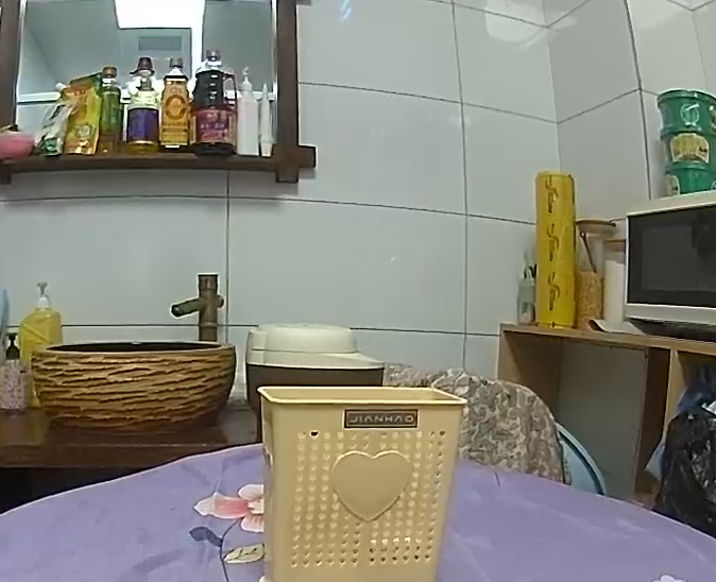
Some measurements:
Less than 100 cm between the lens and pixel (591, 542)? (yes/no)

Yes.

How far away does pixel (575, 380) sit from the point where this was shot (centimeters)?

162.1 cm.

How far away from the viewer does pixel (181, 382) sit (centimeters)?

103.8 cm.

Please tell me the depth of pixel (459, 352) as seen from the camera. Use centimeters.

163.0 cm.

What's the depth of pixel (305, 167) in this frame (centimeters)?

150.5 cm.

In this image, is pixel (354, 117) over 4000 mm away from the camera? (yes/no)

No.

